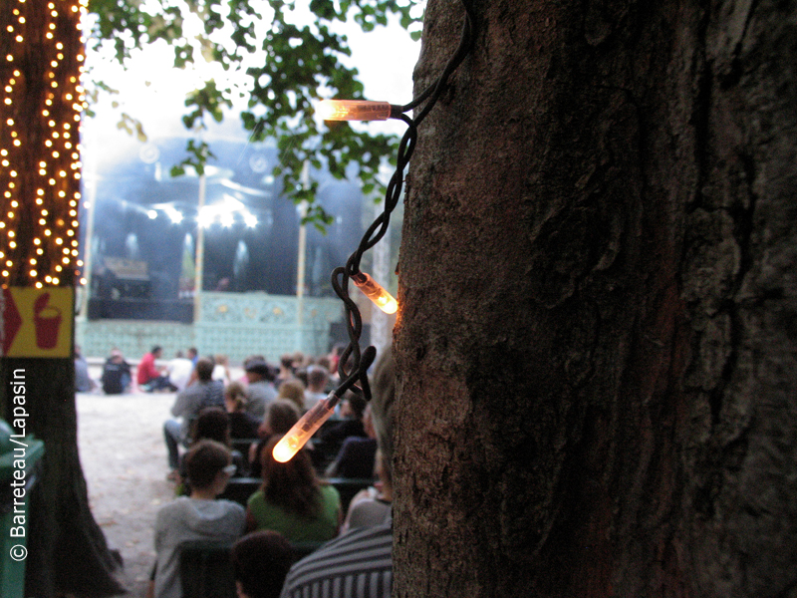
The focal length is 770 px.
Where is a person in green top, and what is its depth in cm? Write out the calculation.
Location: (294, 500)
Opposite edges: (261, 461), (333, 537)
Size in the image = √((333 - 261)² + (537 - 461)²) = 105 px
Physical size ≈ 54.7 cm
Depth = focal length × physical size / size in the image = 770 × 54.7 / 105 = 401.1 cm
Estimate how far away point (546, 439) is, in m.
1.877
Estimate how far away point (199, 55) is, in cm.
535.5
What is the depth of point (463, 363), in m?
1.900
